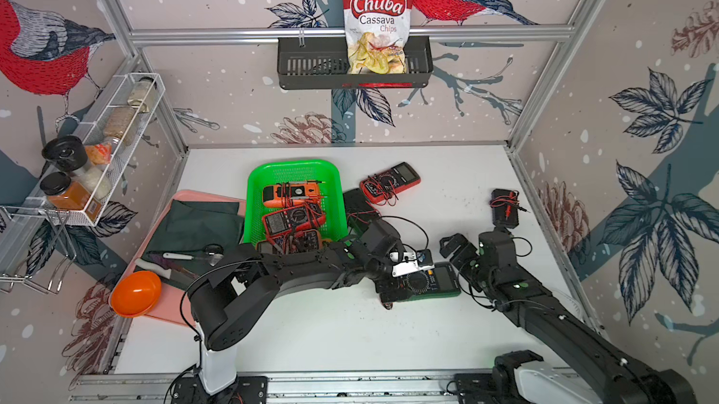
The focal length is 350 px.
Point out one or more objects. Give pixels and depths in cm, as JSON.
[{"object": "dark green cloth", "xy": [184, 223], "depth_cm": 101.8}]
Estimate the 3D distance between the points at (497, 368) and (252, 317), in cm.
50.7
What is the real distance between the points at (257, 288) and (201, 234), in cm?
59.0
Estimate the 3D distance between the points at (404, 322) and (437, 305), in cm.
9.3
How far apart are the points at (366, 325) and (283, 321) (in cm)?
20.3
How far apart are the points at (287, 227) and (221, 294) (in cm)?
46.7
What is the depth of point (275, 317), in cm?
85.8
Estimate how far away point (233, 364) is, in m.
0.610
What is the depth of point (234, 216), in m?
1.046
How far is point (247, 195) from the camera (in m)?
0.980
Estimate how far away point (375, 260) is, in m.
0.734
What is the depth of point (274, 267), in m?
0.520
